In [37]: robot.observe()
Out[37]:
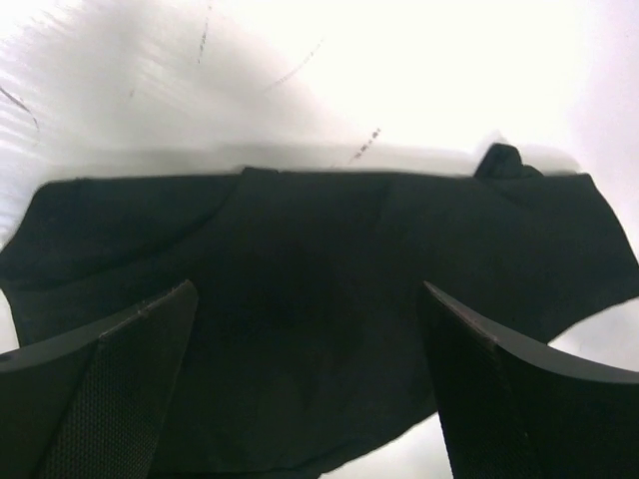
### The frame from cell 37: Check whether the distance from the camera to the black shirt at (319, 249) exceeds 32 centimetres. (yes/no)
no

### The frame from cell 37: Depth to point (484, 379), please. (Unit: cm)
around 8.7 centimetres

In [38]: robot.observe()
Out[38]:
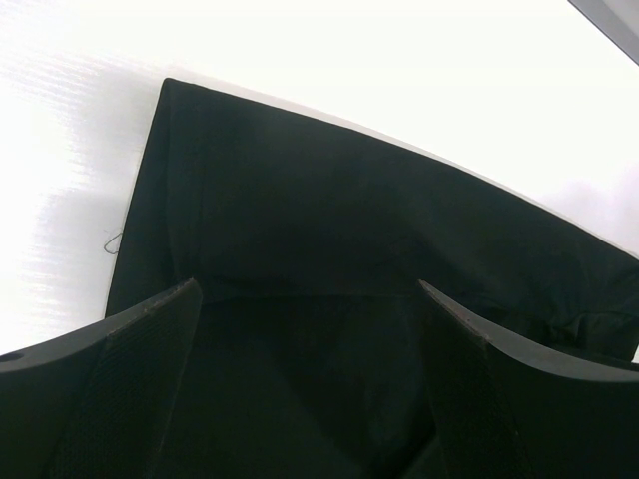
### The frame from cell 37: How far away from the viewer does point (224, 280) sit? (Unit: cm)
around 18.5 centimetres

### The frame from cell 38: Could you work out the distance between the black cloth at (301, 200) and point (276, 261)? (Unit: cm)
around 4.0 centimetres

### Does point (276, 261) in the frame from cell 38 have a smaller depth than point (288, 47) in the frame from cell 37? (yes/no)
no

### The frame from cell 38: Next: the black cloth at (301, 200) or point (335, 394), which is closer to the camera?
the black cloth at (301, 200)

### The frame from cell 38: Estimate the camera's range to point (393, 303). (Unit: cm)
around 28.6 centimetres

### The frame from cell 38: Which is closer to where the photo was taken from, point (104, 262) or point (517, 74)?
point (104, 262)

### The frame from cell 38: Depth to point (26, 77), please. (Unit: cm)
around 16.6 centimetres

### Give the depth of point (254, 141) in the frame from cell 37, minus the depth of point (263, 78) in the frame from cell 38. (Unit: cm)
-4.3 centimetres

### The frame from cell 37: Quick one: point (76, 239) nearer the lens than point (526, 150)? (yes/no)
yes

